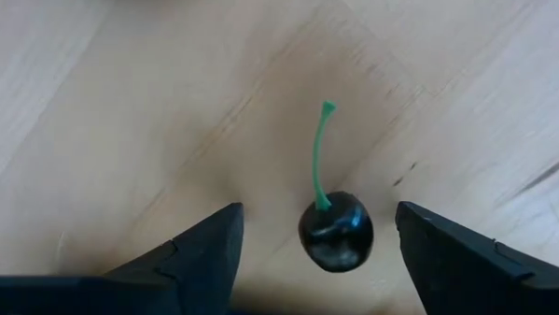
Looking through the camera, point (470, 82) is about 97 millimeters away.
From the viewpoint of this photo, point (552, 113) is 100 millimeters away.
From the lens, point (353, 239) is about 91 millimeters away.
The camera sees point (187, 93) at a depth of 96 millimeters.
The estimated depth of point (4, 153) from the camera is 100 millimeters.
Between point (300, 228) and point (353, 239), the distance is 18 millimeters.
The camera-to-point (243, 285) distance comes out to 115 millimeters.
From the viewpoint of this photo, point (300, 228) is 101 millimeters away.
